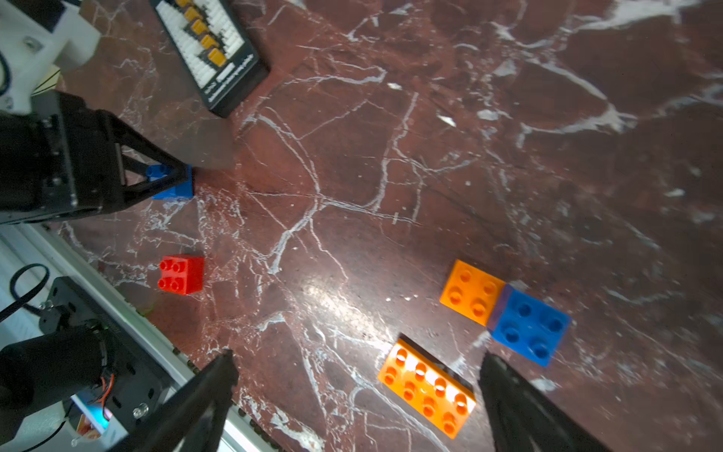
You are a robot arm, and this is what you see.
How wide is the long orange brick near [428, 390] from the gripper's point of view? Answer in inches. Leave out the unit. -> 1.4
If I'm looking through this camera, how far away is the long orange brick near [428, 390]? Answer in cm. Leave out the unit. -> 18.5
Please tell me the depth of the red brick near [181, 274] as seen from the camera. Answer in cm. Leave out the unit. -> 23.9
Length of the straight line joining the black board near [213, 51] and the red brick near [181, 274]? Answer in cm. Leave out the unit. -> 19.4
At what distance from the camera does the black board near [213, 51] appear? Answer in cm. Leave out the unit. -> 23.3
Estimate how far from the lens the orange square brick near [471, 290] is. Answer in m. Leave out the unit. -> 0.177
